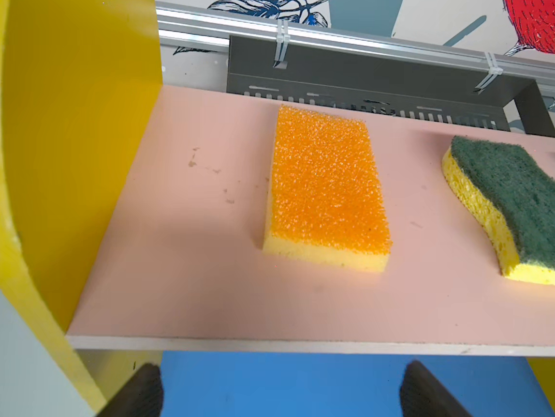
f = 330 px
Would a left-to-right scan of this photo reach the orange foam rectangle before the wavy green-on-yellow scourer?
A: no
B: yes
B
Would moving the gripper right in the camera's view bring it closer to the wavy green-on-yellow scourer?
A: yes
B: no
A
